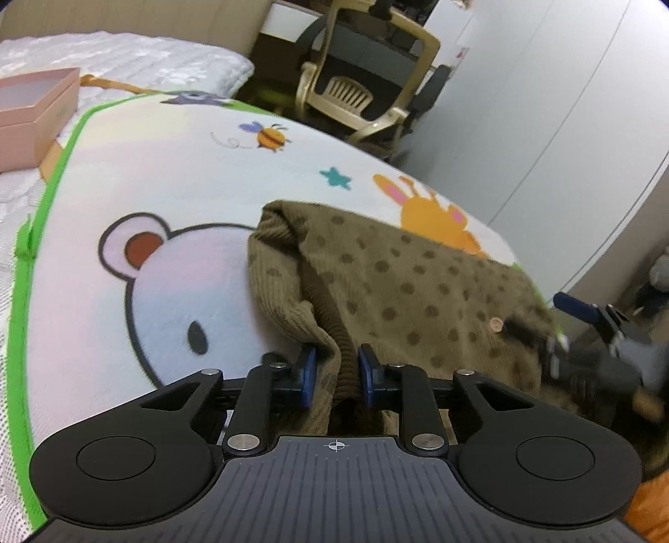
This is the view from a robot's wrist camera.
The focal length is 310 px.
> Locate the gold-framed office chair with one point.
(360, 92)
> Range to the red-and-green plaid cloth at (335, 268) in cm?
I'd need a view that shows the red-and-green plaid cloth, and this one doesn't.
> How far back from the lens is the point at (346, 341) in cm?
15.3 cm
> Point to the cartoon blanket.
(167, 167)
> What's the depth of the point at (139, 229) in this frame in cm?
19.1 cm
